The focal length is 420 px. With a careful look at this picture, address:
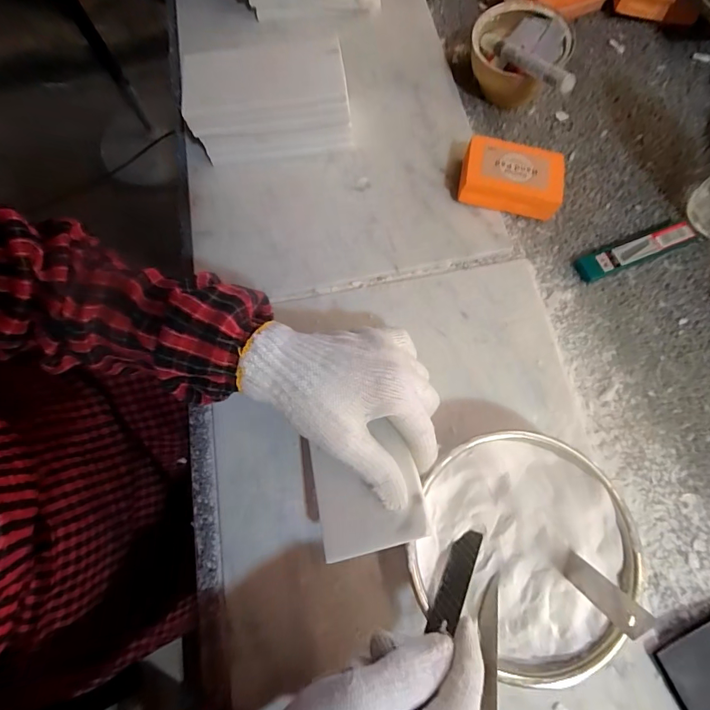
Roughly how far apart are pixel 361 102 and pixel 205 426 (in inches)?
14.54

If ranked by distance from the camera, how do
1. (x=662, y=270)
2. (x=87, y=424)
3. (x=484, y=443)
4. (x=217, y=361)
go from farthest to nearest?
(x=87, y=424)
(x=662, y=270)
(x=484, y=443)
(x=217, y=361)

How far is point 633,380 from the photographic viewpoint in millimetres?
358

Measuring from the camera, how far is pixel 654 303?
37.8cm

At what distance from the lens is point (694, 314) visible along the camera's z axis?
1.223 ft

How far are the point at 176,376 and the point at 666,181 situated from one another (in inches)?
19.38

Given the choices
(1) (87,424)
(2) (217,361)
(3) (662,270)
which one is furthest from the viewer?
(1) (87,424)

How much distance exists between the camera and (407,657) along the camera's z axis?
0.765 feet

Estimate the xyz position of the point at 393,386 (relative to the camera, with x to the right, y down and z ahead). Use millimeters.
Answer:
(25, 19, 264)

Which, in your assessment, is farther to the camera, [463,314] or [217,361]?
[463,314]

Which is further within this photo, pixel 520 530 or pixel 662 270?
pixel 662 270

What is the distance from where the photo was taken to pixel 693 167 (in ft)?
1.36

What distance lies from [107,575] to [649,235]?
59.5 cm

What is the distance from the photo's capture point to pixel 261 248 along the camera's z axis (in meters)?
0.40

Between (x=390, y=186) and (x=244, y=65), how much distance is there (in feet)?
0.57

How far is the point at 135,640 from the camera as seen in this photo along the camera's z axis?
450 millimetres

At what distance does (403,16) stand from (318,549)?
585 millimetres

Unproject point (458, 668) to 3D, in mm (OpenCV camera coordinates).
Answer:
(57, 170, 233)

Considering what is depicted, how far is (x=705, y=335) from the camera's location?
366 millimetres

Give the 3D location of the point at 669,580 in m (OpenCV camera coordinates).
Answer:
(0.238, 0.170, 0.315)

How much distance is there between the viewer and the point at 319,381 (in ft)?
0.85

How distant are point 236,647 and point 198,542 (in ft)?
0.27

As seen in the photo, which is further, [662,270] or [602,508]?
[662,270]
